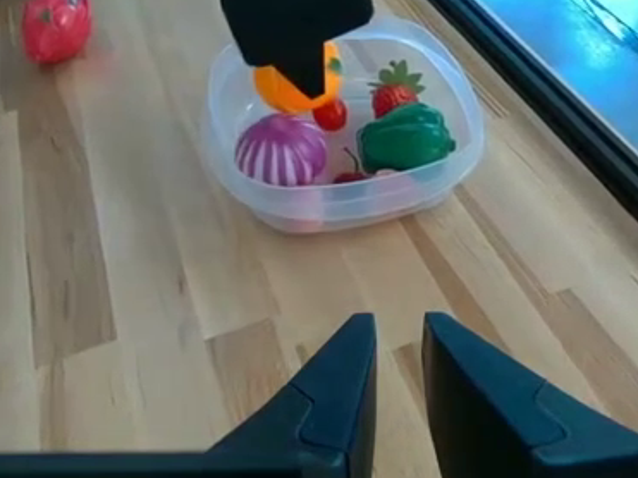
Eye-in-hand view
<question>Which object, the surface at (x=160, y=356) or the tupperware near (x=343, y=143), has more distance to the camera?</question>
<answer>My answer is the tupperware near (x=343, y=143).</answer>
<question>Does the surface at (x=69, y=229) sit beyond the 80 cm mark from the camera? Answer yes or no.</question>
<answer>no</answer>
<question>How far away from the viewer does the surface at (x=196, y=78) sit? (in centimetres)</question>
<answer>45.6 cm, roughly.</answer>
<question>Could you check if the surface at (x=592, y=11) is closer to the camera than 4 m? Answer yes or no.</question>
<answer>yes</answer>
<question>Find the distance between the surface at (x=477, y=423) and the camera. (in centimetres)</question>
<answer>Roughly 7.2 cm from the viewpoint.</answer>
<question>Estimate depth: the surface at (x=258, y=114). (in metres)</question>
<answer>Depth: 0.423 m.</answer>
